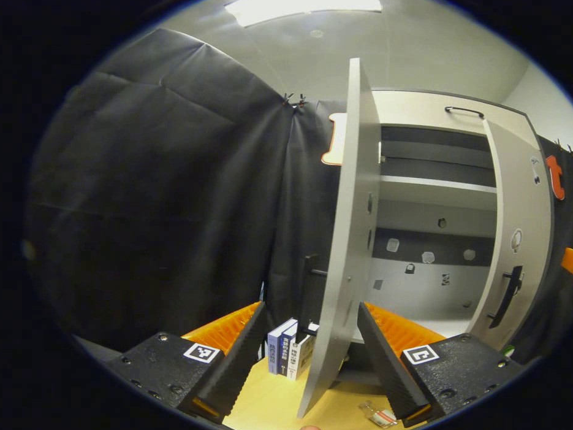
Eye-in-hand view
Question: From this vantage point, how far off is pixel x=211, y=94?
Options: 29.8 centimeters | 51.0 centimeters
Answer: 51.0 centimeters

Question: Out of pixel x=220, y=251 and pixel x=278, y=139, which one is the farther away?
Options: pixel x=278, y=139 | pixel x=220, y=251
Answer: pixel x=278, y=139

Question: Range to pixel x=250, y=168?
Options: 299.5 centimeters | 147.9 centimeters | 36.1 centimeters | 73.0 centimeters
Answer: 73.0 centimeters

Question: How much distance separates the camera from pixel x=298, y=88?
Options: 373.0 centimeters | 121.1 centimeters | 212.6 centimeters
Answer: 212.6 centimeters

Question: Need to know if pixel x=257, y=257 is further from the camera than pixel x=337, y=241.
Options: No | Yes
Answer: Yes

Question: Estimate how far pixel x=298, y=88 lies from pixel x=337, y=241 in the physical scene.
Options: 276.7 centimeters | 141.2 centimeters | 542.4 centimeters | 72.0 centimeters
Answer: 276.7 centimeters

